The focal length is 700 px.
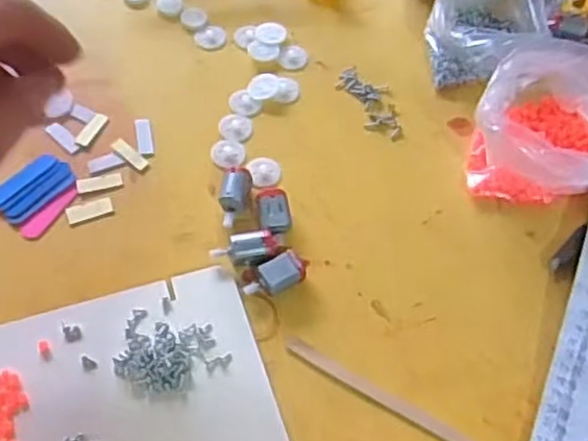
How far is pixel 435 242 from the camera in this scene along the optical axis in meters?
0.440

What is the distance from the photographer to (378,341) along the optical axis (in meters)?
0.404

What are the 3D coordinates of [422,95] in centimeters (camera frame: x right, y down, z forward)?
(9.1, -8.8, 49.9)

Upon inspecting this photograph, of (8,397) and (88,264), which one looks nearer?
(8,397)

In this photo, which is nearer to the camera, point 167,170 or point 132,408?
point 132,408

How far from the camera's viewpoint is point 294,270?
404 millimetres

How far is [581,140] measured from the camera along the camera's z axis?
47.1 centimetres

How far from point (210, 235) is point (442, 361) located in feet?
0.503

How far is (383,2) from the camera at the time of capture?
547mm

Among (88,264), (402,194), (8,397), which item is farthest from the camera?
(402,194)

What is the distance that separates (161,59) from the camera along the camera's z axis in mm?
497

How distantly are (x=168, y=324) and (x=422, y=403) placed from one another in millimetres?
146

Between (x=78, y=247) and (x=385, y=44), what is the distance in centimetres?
26.7

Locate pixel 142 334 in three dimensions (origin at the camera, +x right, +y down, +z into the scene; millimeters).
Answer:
(-84, 63, 388)

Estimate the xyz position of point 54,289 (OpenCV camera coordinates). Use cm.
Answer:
(-13.9, 4.0, 40.2)

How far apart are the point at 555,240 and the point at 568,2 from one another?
19.9 cm

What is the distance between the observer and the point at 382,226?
444 millimetres

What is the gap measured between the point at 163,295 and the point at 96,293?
0.039 metres

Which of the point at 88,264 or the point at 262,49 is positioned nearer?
the point at 88,264

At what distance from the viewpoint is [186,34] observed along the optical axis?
510 mm

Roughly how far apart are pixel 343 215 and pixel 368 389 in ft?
0.365

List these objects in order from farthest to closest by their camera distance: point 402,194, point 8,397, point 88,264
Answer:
point 402,194 > point 88,264 > point 8,397

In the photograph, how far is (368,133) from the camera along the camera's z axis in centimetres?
48.0
